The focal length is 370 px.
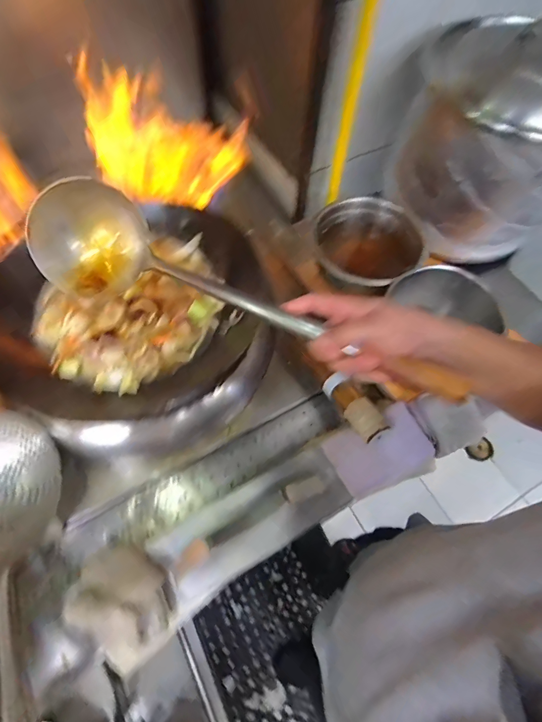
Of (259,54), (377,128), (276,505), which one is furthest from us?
(377,128)

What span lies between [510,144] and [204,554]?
0.714 metres

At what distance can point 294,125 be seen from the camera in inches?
25.70

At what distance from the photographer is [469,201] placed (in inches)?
23.55

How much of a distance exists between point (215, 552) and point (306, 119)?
0.701 metres

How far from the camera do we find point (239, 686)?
1.030 meters

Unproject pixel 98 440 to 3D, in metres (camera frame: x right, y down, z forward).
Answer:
(-0.296, 0.137, 0.630)

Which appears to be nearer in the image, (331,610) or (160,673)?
(331,610)

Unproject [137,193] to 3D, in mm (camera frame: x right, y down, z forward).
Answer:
(-229, -286, 630)

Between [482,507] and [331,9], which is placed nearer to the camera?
[331,9]

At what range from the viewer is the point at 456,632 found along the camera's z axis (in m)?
0.271

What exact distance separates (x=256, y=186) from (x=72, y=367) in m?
0.564

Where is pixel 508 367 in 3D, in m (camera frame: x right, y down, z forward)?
(0.238, 0.007, 0.368)

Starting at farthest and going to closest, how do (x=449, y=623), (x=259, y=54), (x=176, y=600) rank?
(x=259, y=54) → (x=176, y=600) → (x=449, y=623)

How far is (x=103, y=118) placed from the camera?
0.595 m

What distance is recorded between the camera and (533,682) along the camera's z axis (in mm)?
207

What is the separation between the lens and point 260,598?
113.4cm

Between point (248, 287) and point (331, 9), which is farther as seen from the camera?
point (248, 287)

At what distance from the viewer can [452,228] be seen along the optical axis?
695 mm

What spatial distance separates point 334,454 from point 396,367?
25.9cm

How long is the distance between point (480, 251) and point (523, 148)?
9.80 inches

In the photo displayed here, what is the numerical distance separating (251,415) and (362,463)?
24.0 cm

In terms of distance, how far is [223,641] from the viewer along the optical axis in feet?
3.540
